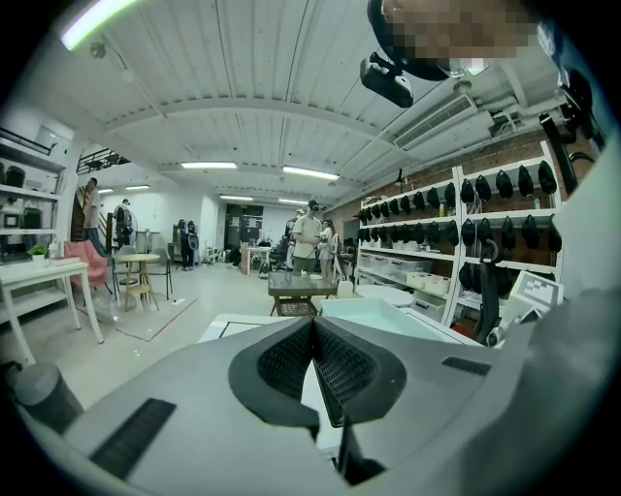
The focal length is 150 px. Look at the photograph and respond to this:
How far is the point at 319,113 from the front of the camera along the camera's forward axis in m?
1.676

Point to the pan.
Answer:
(379,315)

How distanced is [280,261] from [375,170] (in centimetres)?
398.9

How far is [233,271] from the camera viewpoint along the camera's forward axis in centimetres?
419.3

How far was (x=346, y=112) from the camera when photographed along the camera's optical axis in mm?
1709

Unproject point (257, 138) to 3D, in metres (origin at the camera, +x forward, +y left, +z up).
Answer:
(2.428, 1.028, 2.151)

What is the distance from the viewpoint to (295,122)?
202.6 cm

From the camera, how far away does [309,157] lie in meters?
3.156

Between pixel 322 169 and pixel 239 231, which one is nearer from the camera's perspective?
pixel 322 169

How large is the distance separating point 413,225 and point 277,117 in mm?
2711

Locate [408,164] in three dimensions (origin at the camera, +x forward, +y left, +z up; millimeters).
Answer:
(2541, -2131, 1761)

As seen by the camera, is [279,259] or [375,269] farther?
[279,259]

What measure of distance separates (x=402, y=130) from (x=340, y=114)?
3.606 feet

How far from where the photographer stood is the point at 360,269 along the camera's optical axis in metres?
3.169

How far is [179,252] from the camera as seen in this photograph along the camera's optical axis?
407.9 cm

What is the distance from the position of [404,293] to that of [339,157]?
3.101m

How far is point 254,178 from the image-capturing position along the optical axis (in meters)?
4.270

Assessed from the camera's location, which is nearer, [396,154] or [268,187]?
[396,154]
